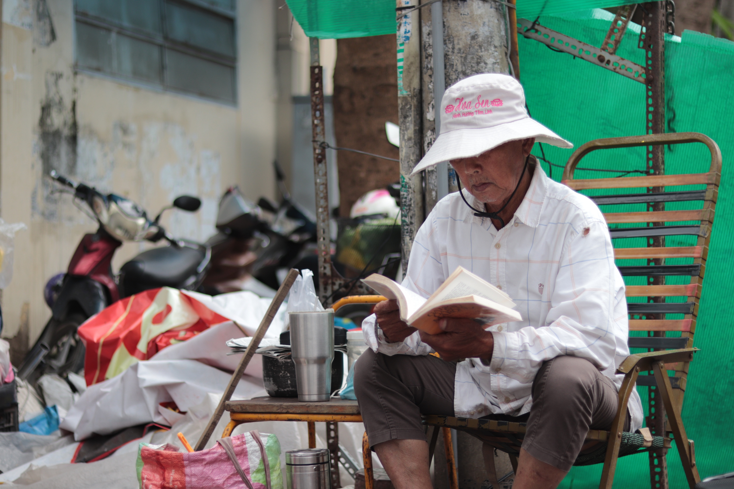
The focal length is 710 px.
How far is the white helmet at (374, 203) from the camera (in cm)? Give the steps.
Endpoints: (351, 209), (399, 209)
True size ≈ 35.7 cm
Apparent size = 399 − 351 = 48 px
Depth = focal length × true size / apparent size = 710 × 35.7 / 48 = 528.1 cm
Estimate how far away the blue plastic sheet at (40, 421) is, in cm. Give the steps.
Endpoints: (19, 430), (56, 407)
True size ≈ 24.0 cm
Apparent size = √((56 − 19)² + (430 − 407)²) = 44 px
Depth = focal length × true size / apparent size = 710 × 24.0 / 44 = 387.3 cm
